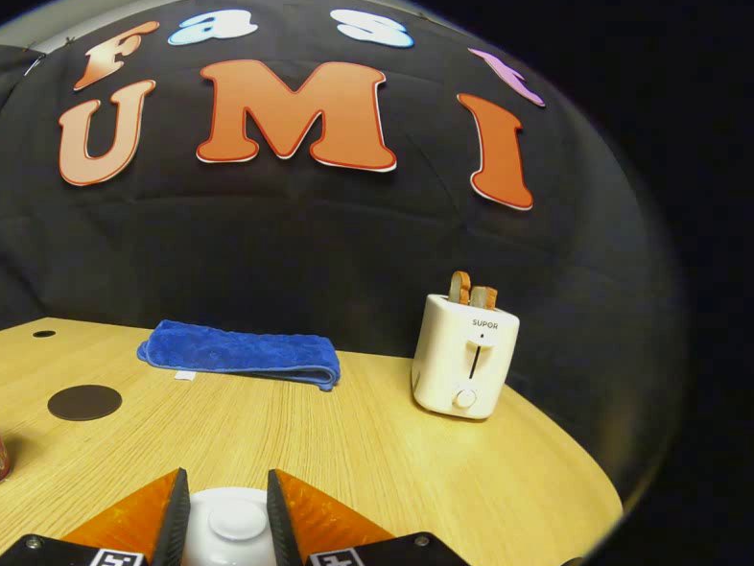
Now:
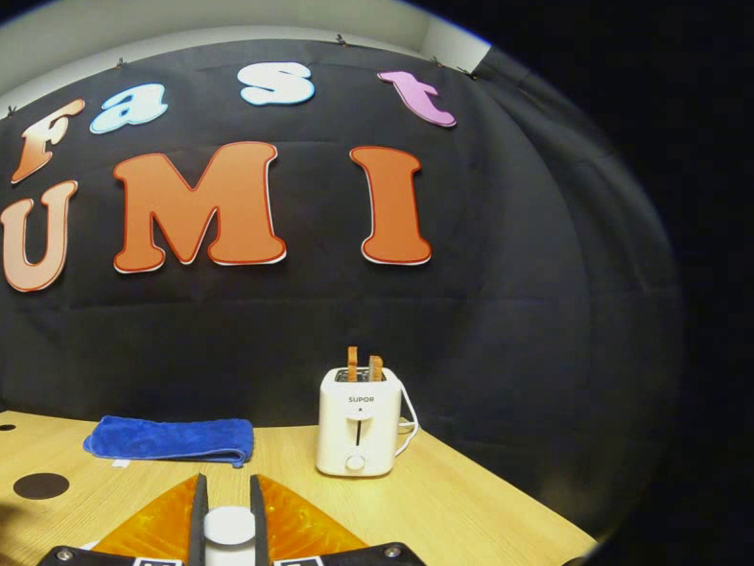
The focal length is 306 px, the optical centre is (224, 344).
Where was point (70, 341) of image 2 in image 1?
[132, 239]
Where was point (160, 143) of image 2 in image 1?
[252, 54]
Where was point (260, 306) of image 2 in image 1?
[363, 216]
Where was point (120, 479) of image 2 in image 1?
[186, 395]
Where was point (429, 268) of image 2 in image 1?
[528, 217]
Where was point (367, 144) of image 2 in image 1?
[472, 94]
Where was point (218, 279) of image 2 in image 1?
[317, 180]
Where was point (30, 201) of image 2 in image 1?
[96, 102]
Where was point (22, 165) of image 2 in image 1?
[87, 74]
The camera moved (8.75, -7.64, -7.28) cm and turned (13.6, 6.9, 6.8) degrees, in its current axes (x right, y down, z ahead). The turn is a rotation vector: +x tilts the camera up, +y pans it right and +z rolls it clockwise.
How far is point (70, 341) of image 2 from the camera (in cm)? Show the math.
Match in image 1: (132, 239)
Lens distortion: too large to triangulate
Depth by eye ≈ 69.6 cm
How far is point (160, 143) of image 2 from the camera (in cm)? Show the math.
Match in image 1: (252, 54)
Lens distortion: too large to triangulate
Depth by eye ≈ 58.5 cm
